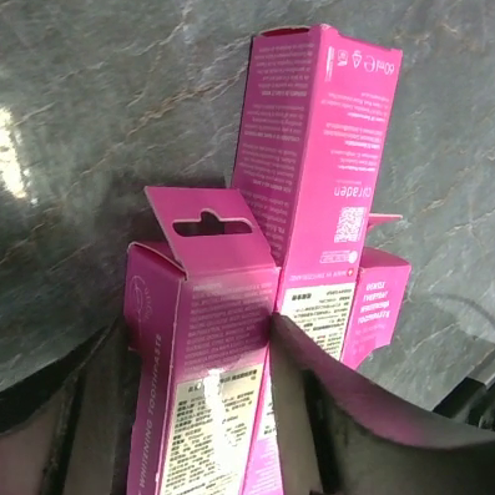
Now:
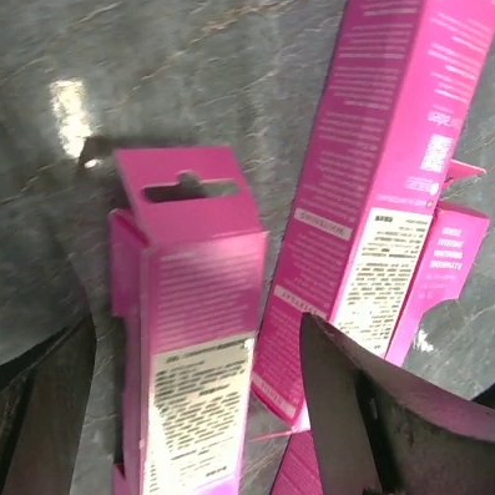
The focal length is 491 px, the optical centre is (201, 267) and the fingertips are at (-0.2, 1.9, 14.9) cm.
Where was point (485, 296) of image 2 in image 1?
[423, 328]
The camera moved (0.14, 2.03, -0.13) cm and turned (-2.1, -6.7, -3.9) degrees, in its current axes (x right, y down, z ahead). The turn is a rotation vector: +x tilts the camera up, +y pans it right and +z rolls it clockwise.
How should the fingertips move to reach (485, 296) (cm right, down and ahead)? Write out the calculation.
Match in image 1: (423, 328)
Lens distortion: small
With the camera's turn undone = (423, 328) rotated by (2.1, 6.7, 3.9) degrees = (491, 331)
Shift in y = 331 - 296 = 35 px
Pixels from centre = 331 - 267 = 64 px
Depth = (focal length · move down - pixels from centre · move ahead) / shift = (491 · 2.03 - 64 · (-0.13)) / 35 = (996.73 - (-8.32)) / 35 = 1005.05 / 35 = 28.7 cm
Right of the camera ≈ 16.8 cm
Down from the camera ≈ 1.7 cm
From the fingertips = (right, down, depth) - fingertips = (16.8, 1.7, 28.7) - (-0.2, 1.9, 14.9) = (17.0, -0.2, 13.8) cm
Between the fingers? no
